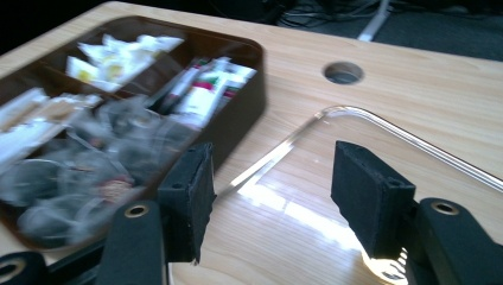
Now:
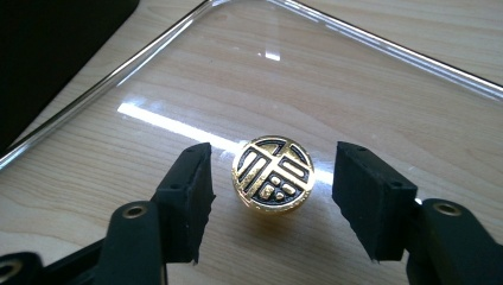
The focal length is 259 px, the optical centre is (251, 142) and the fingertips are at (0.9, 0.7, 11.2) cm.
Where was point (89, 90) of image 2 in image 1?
[241, 172]
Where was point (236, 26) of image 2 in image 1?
[340, 134]
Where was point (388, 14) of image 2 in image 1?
[460, 136]
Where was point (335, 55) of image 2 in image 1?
[419, 167]
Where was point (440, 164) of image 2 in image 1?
out of view
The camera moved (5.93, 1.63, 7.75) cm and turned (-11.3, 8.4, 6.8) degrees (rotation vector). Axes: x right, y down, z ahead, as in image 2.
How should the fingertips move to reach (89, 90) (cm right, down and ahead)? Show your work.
Match in image 1: (241, 172)
Lens distortion: small
Corrected for the turn = (241, 172) rotated by (11.3, -8.4, -6.8) degrees = (203, 124)
Disparity in x = 203 - 89 = 114 px
Pixels from centre = 203 - 251 = -48 px
Depth = (focal length · move right - pixels from centre · move ahead) / disparity = (259 · 5.93 - (-48) · 7.75) / 114 = (1535.87 - (-372)) / 114 = 1907.87 / 114 = 16.7 cm
Right of the camera = (x - centre x) · depth / focal length = (89 - 251) · 16.7 / 259 = -10.4 cm
Down from the camera = (y - centre y) · depth / focal length = (90 - 142) · 16.7 / 259 = -3.4 cm
Offset = (right, down, depth) - fingertips = (-10.4, -3.4, 16.7) - (0.9, 0.7, 11.2) = (-11.3, -4.1, 5.5) cm
Between the fingers? no
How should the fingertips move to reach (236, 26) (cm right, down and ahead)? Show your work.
Match in image 1: (340, 134)
Lens distortion: small
Corrected for the turn = (340, 134) rotated by (11.3, -8.4, -6.8) degrees = (297, 75)
Disparity in x = 297 - 236 = 61 px
Pixels from centre = 297 - 251 = 46 px
Depth = (focal length · move right - pixels from centre · move ahead) / disparity = (259 · 5.93 - 46 · 7.75) / 61 = (1535.87 - 356.5) / 61 = 1179.37 / 61 = 19.3 cm
Right of the camera = (x - centre x) · depth / focal length = (236 - 251) · 19.3 / 259 = -1.1 cm
Down from the camera = (y - centre y) · depth / focal length = (26 - 142) · 19.3 / 259 = -8.6 cm
Offset = (right, down, depth) - fingertips = (-1.1, -8.6, 19.3) - (0.9, 0.7, 11.2) = (-2.0, -9.3, 8.1) cm
Between the fingers? no
